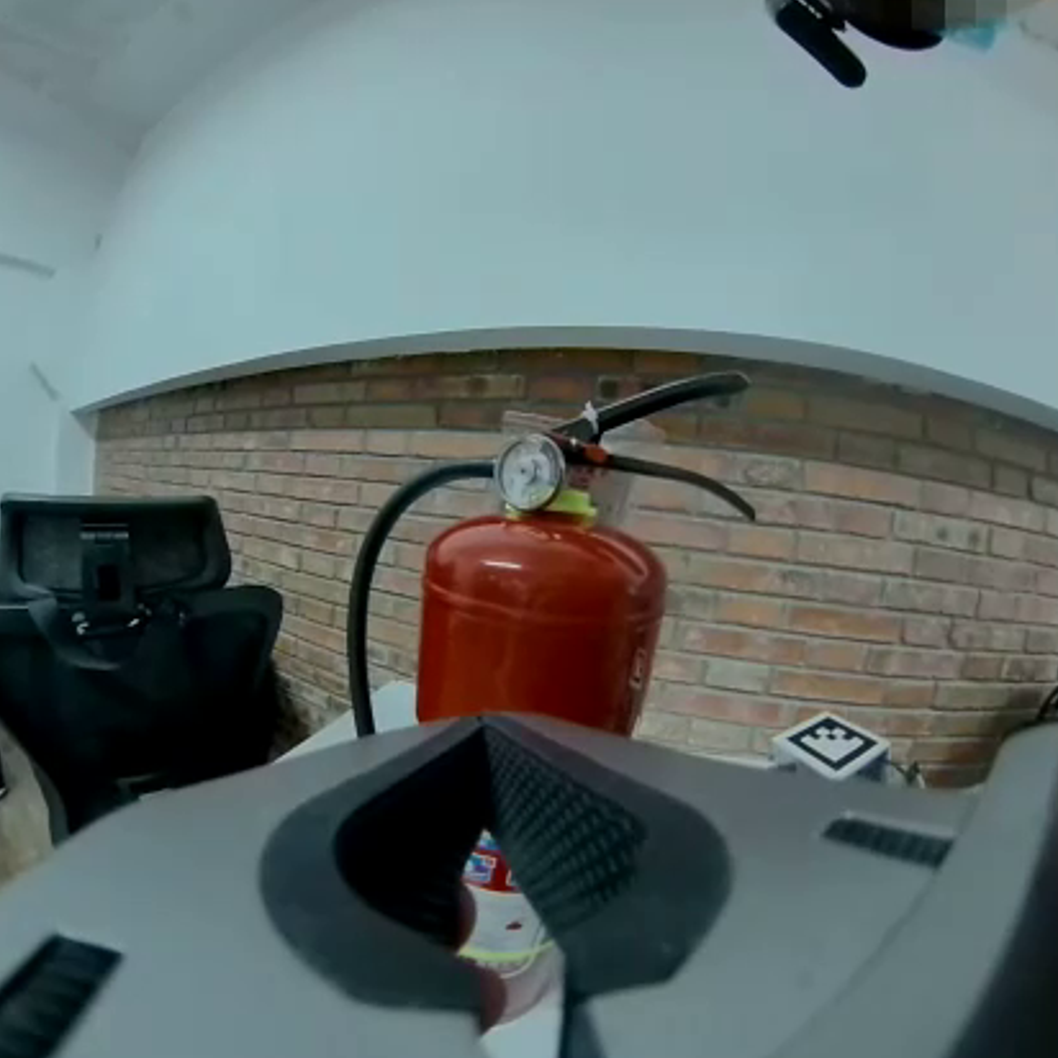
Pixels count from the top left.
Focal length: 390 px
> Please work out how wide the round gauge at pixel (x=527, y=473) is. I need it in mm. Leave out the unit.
33
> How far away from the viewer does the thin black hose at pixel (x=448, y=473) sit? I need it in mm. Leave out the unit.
235
